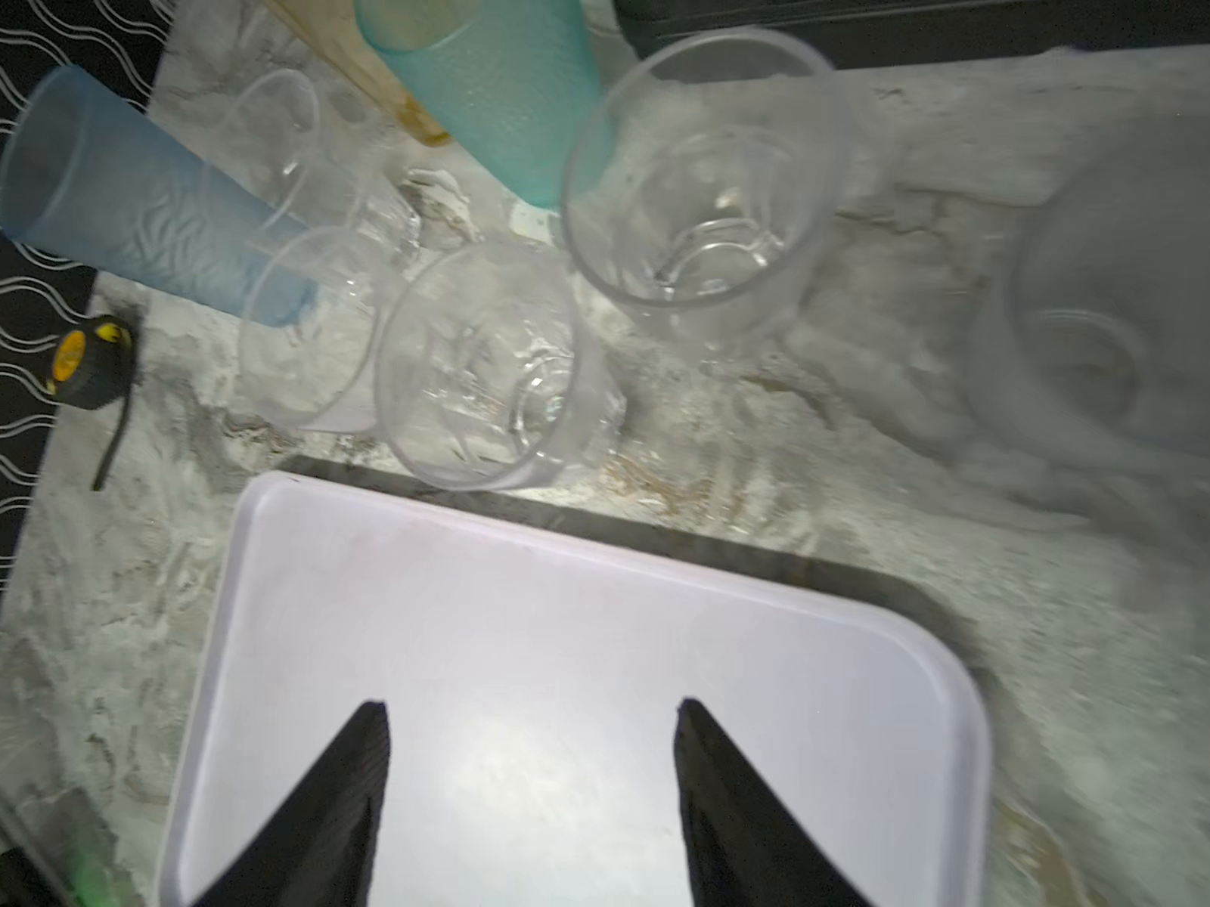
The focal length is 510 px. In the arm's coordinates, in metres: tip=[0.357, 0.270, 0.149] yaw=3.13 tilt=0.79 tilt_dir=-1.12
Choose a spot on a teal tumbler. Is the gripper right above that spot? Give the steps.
Teal tumbler: at (504, 85)
Where the gripper would land: (668, 643)
Gap right in the picture ≈ -0.035 m
Gap up in the picture ≈ 0.198 m
Picture right, in the arm's axes = (cos(yaw), sin(yaw)) = (cos(3.13), sin(3.13)) = (-1.000, 0.012)
Picture up, in the arm's axes = (-sin(yaw), cos(yaw)) = (-0.012, -1.000)
Move = gap right × picture right + gap up × picture up = -0.035 × (-1.000, 0.012) + 0.198 × (-0.012, -1.000) = (0.033, -0.198) m
New position = tip + move = (0.357, 0.270) + (0.033, -0.198) = (0.390, 0.072) m
Distance to move = √(0.033² + (-0.198)²) = 0.201 m
Lined up (within 0.02 m)? 0.201 ≥ 0.02, so no
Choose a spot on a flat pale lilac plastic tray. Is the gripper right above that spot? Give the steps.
Flat pale lilac plastic tray: at (614, 598)
Where the gripper would land: (668, 643)
Gap right in the picture ≈ -0.022 m
Gap up in the picture ≈ 0.017 m
Picture right, in the arm's axes = (cos(yaw), sin(yaw)) = (cos(3.13), sin(3.13)) = (-1.000, 0.012)
Picture up, in the arm's axes = (-sin(yaw), cos(yaw)) = (-0.012, -1.000)
Move = gap right × picture right + gap up × picture up = -0.022 × (-1.000, 0.012) + 0.017 × (-0.012, -1.000) = (0.022, -0.017) m
New position = tip + move = (0.357, 0.270) + (0.022, -0.017) = (0.379, 0.253) m
Distance to move = √(0.022² + (-0.017)²) = 0.028 m
Lined up (within 0.02 m)? 0.028 ≥ 0.02, so no
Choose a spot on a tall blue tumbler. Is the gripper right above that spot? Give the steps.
Tall blue tumbler: at (144, 212)
Where the gripper would land: (668, 643)
Gap right in the picture ≈ -0.255 m
Gap up in the picture ≈ 0.205 m
Picture right, in the arm's axes = (cos(yaw), sin(yaw)) = (cos(3.13), sin(3.13)) = (-1.000, 0.012)
Picture up, in the arm's axes = (-sin(yaw), cos(yaw)) = (-0.012, -1.000)
Move = gap right × picture right + gap up × picture up = -0.255 × (-1.000, 0.012) + 0.205 × (-0.012, -1.000) = (0.253, -0.208) m
New position = tip + move = (0.357, 0.270) + (0.253, -0.208) = (0.610, 0.062) m
Distance to move = √(0.253² + (-0.208)²) = 0.328 m
Lined up (within 0.02 m)? 0.328 ≥ 0.02, so no
